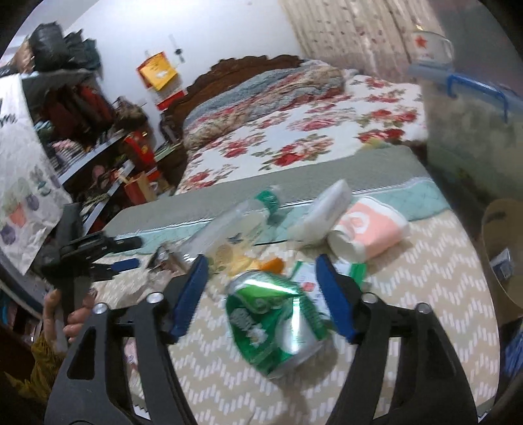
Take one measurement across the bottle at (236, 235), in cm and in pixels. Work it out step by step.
True size ≈ 6.3 cm
Edge pixels: (220, 214), (247, 250)
Apparent size = √((247 - 220)² + (250 - 214)²) = 45 px
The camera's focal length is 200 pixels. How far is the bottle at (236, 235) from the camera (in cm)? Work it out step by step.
Depth = focal length · true size / apparent size = 200 · 6.3 / 45 = 28.0 cm
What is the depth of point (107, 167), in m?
1.521
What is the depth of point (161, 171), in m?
1.906
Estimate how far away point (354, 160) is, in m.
0.402
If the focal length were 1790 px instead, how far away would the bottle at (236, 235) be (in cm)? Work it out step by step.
Depth = focal length · true size / apparent size = 1790 · 6.3 / 45 = 250.6 cm
